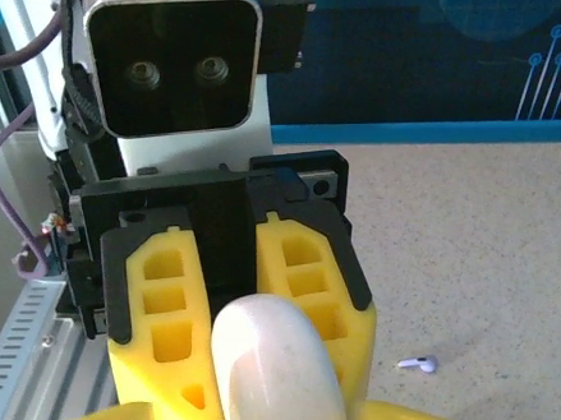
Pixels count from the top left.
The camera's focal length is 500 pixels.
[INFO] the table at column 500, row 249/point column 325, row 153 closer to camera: Point column 325, row 153.
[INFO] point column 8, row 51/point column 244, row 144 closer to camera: Point column 244, row 144.
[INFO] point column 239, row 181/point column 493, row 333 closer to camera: Point column 239, row 181.
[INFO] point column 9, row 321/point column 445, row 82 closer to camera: Point column 9, row 321.
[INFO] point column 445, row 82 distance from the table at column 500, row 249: 32.3 cm.
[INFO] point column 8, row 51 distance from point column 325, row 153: 72.5 cm.
